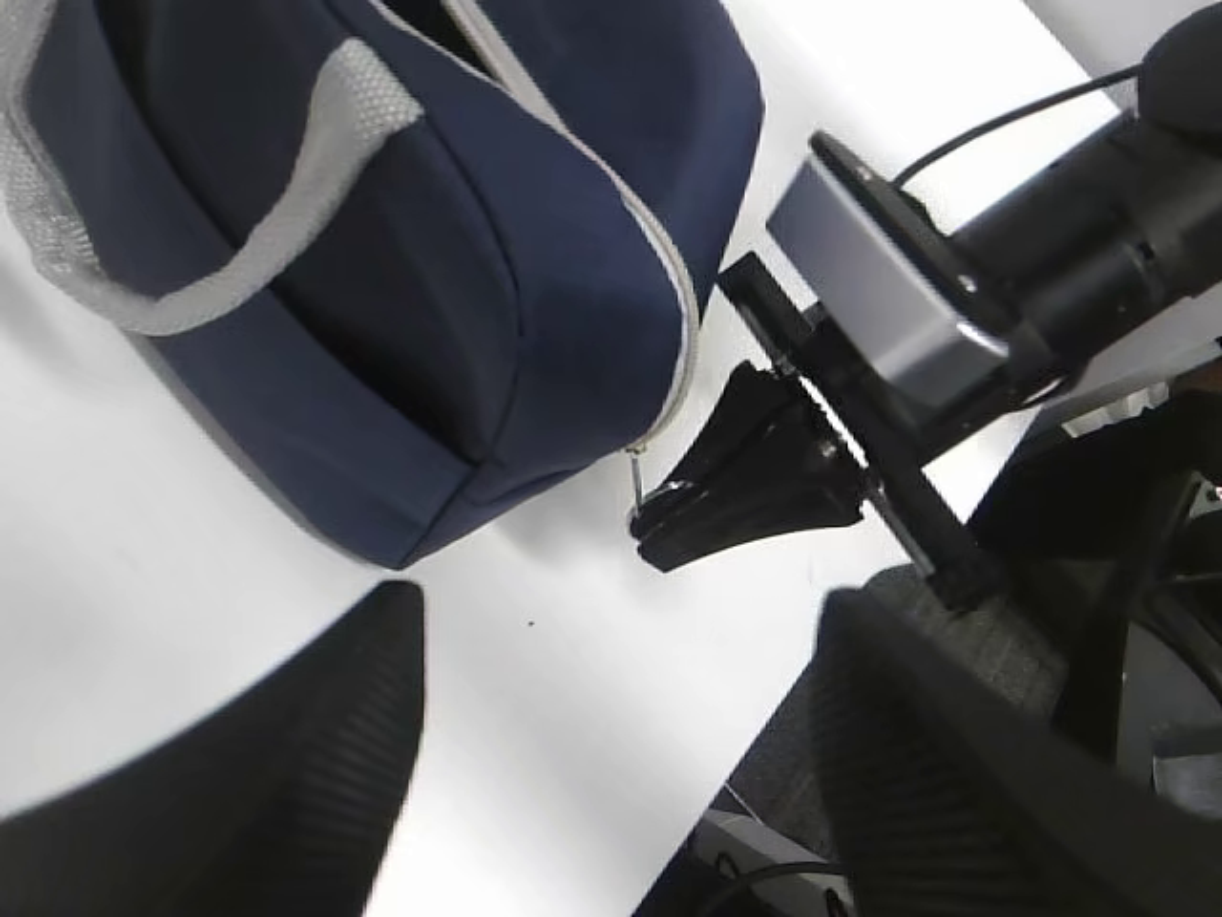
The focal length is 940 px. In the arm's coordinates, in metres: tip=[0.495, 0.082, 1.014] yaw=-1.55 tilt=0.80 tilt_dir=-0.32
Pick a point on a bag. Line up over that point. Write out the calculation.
Bag: at (440, 287)
Going straight down, the gripper lands at: (404, 750)
Gap right in the picture: about -0.020 m (as if seen from straight overhead; perspective puts the point's pixel right of the landing spot)
Gap up in the picture: about 0.087 m
Picture right, in the arm's axes = (cos(yaw), sin(yaw)) = (cos(-1.55), sin(-1.55)) = (0.021, -1.000)
Picture up, in the arm's axes = (-sin(yaw), cos(yaw)) = (1.000, 0.021)
Move = gap right * picture right + gap up * picture up = -0.020 * (0.021, -1.000) + 0.087 * (1.000, 0.021) = (0.087, 0.022) m
Target = tip + move = (0.495, 0.082) + (0.087, 0.022) = (0.582, 0.104) m
Length of the move = sqrt(0.087^2 + 0.022^2) = 0.090 m
Already lined up (within 0.02 m)? 0.090 >= 0.02, so no
